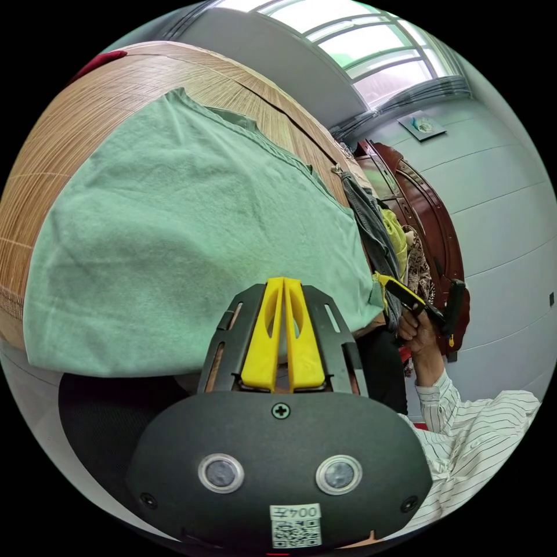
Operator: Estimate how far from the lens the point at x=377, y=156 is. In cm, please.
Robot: 141.5
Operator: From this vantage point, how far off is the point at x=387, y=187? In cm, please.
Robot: 131.9
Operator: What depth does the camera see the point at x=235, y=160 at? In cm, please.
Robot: 19.2
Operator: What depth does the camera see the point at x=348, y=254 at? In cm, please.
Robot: 40.5
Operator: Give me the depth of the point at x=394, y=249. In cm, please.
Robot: 62.5
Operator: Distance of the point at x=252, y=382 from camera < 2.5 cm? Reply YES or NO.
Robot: NO
